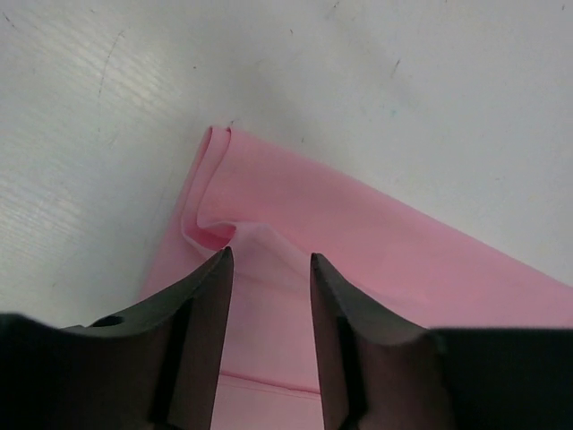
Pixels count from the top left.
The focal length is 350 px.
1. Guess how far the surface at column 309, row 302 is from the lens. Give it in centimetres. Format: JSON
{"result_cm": 27.3}
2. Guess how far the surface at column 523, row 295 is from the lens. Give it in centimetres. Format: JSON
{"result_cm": 39.7}
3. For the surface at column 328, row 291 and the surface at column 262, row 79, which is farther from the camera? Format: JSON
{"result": "surface at column 262, row 79"}
